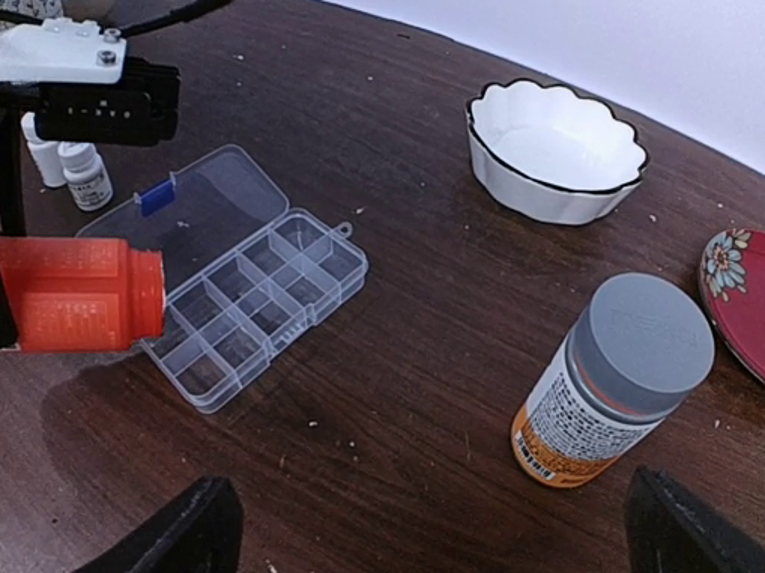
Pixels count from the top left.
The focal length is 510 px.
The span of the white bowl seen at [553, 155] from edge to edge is 0.127 metres.
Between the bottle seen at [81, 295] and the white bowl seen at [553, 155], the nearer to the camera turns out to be the bottle.
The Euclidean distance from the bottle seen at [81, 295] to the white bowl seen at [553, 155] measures 0.343 metres.
